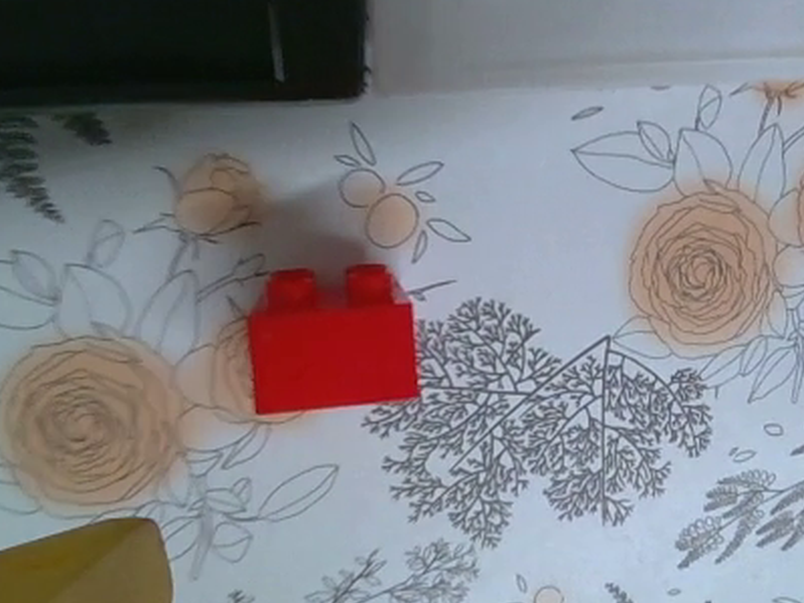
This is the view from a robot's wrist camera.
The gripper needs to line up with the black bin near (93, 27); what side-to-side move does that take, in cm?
6.5 left
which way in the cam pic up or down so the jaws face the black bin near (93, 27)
up
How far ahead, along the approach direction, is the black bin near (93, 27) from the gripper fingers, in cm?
6.2
